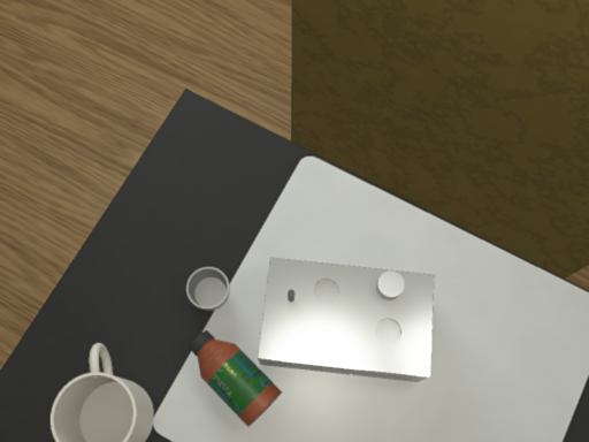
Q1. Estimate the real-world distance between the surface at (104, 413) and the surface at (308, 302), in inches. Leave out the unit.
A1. 10.9

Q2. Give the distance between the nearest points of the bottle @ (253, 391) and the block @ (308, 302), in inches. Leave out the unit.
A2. 0.2

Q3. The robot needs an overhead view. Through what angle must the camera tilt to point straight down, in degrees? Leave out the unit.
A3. 17

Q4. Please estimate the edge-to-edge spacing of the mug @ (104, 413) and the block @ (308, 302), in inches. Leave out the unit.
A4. 5.3

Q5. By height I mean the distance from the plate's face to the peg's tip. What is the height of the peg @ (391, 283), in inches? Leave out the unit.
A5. 0.8

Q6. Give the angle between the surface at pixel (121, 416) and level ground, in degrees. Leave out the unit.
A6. 0

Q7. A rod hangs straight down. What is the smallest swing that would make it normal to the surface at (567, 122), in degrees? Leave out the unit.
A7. 90

